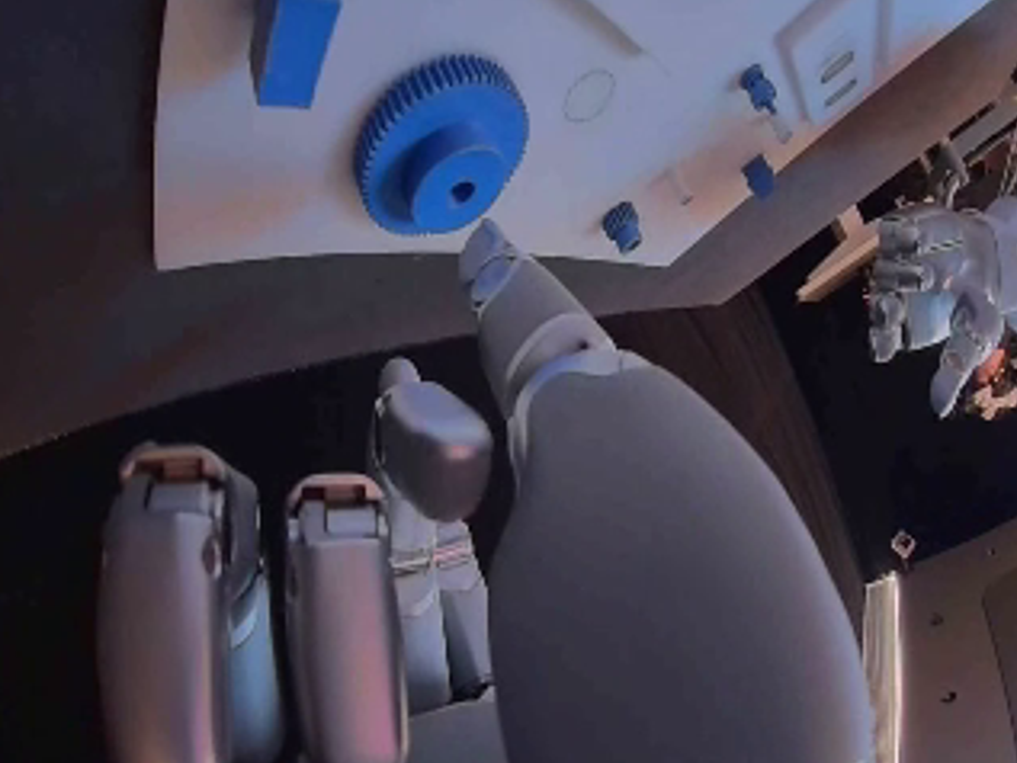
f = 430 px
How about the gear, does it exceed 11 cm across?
No.
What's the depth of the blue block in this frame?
~5.7 cm.
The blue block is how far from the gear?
~6.3 cm.
